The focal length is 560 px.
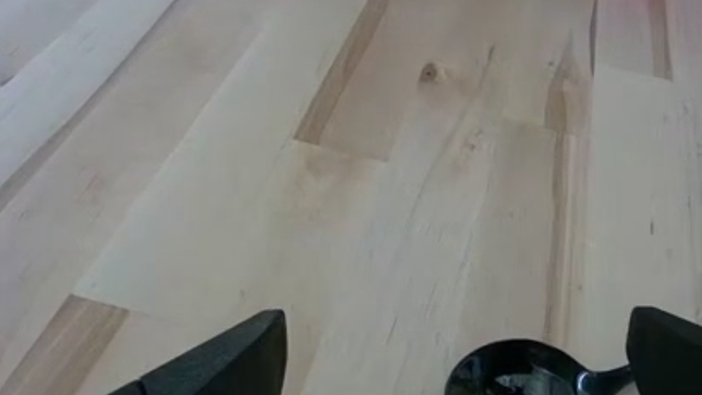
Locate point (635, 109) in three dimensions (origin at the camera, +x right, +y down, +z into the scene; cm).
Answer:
(14.5, -4.5, 27.1)

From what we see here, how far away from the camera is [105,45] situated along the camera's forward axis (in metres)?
0.289

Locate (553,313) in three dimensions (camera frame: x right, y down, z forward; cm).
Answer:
(7.4, 4.3, 19.6)

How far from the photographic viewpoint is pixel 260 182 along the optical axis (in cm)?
23.3

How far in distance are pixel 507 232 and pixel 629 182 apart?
0.068 meters

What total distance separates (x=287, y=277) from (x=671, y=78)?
235mm

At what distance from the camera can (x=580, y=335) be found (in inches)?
7.47

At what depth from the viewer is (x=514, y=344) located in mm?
166

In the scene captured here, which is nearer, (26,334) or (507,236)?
(26,334)

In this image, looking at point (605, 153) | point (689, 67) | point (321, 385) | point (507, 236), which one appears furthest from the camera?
point (689, 67)

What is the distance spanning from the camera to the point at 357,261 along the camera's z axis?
0.209m

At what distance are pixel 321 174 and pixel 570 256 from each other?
107 mm

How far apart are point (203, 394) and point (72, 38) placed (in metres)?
0.267

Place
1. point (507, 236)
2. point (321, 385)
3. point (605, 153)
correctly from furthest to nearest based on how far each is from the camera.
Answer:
point (605, 153), point (507, 236), point (321, 385)

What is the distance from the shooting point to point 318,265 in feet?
0.682

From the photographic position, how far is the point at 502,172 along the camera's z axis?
0.789 feet

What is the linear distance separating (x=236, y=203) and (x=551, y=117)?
0.154 m

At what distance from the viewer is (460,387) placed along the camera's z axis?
5.82 inches

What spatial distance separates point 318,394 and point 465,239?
83 mm

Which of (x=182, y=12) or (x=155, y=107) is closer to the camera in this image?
(x=155, y=107)

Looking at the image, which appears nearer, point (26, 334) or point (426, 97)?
point (26, 334)

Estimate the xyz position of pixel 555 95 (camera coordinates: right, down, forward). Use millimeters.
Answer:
(104, -52, 276)

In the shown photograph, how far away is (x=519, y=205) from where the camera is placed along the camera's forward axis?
0.229 m
